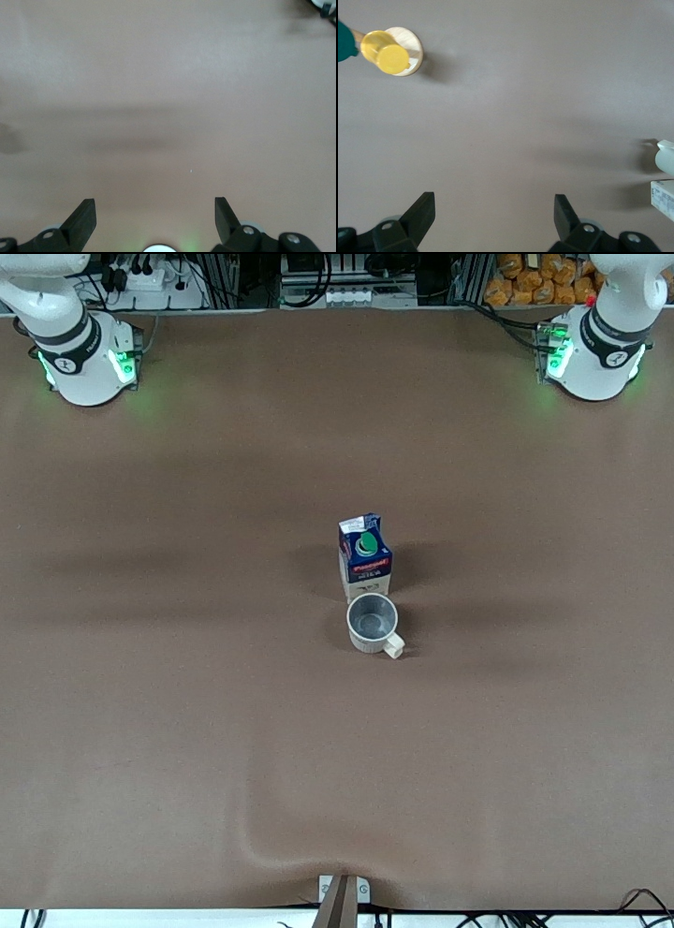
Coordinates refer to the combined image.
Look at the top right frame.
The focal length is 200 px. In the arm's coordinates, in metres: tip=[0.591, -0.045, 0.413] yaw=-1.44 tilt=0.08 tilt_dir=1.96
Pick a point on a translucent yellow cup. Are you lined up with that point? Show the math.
Translucent yellow cup: pixel (386, 51)
Going straight down, the gripper lands at: (515, 134)
Gap right in the picture: about -0.252 m
Gap up in the picture: about 0.194 m
Picture right, in the arm's axes = (cos(yaw), sin(yaw)) = (cos(-1.44), sin(-1.44)) = (0.130, -0.991)
Picture up, in the arm's axes = (-sin(yaw), cos(yaw)) = (0.991, 0.130)
Move = gap right * picture right + gap up * picture up = -0.252 * (0.130, -0.991) + 0.194 * (0.991, 0.130) = (0.159, 0.275) m
Goal = tip + move = (0.591, -0.045) + (0.159, 0.275) = (0.750, 0.230) m
Distance to move = sqrt(0.159^2 + 0.275^2) = 0.318 m
Lined up (within 0.02 m)? 0.318 >= 0.02, so no
